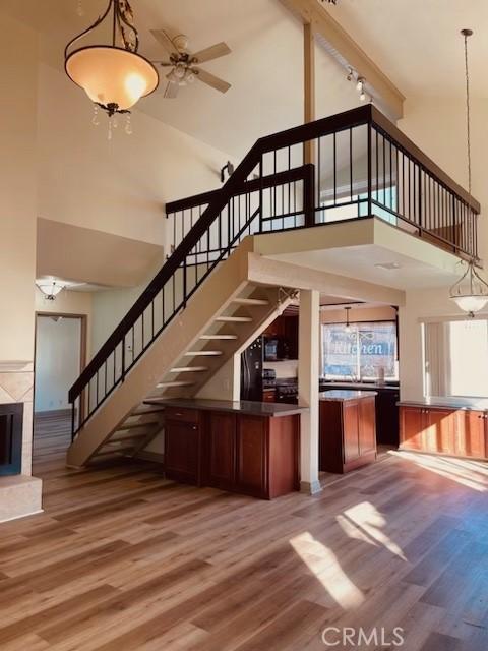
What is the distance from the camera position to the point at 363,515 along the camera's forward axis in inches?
185

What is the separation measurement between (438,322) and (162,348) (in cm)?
447

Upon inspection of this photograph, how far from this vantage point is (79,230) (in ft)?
19.6

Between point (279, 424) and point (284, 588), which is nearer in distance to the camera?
point (284, 588)

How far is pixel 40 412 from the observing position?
432 inches

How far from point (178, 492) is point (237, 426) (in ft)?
3.16

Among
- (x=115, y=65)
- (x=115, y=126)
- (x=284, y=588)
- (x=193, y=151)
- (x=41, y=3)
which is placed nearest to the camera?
(x=115, y=65)

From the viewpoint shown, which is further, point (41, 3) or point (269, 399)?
point (269, 399)

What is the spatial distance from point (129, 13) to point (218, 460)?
4319mm

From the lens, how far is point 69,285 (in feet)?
24.3

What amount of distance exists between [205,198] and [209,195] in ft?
0.23

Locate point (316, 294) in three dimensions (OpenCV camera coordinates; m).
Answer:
(0.81, -0.34, 5.50)

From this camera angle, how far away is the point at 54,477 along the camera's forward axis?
5.94 m

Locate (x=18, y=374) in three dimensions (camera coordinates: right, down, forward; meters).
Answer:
(-2.18, 0.48, 4.80)

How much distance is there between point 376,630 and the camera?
9.04 ft

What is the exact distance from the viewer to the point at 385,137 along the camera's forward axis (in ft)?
13.8

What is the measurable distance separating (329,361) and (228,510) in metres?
5.58

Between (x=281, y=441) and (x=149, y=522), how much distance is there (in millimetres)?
1590

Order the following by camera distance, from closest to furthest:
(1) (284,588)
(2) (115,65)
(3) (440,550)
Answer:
(2) (115,65), (1) (284,588), (3) (440,550)

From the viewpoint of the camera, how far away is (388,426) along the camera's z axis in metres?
8.37

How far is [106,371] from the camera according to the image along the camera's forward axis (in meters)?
7.54

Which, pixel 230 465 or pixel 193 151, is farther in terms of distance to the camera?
pixel 193 151

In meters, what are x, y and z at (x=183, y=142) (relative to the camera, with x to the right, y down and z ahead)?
(-0.90, -2.72, 7.38)
